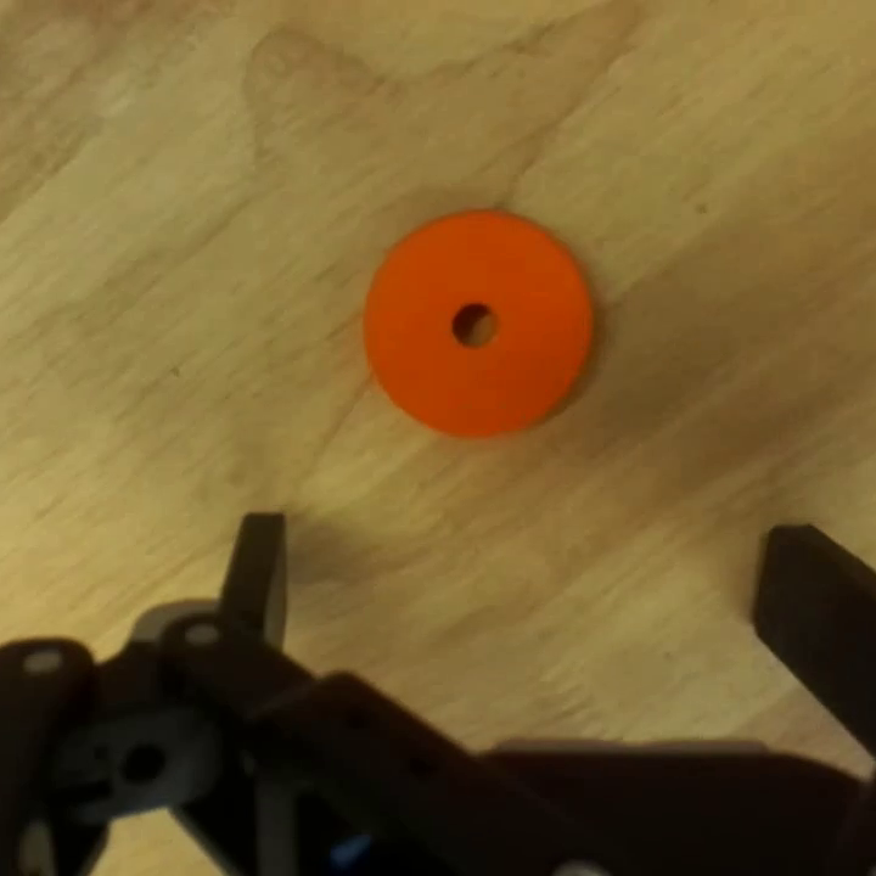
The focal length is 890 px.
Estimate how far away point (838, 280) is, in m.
0.151
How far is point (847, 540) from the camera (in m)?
0.158
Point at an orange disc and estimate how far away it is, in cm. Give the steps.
Pixel: (477, 320)
Edge pixels: (364, 323), (591, 323)
Size in pixels = 591 - 364 = 227 px
Real size ≈ 3.8 cm
Depth = focal length * real size / size in pixels = 890 * 3.8 / 227 = 14.9 cm
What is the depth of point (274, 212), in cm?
15.5
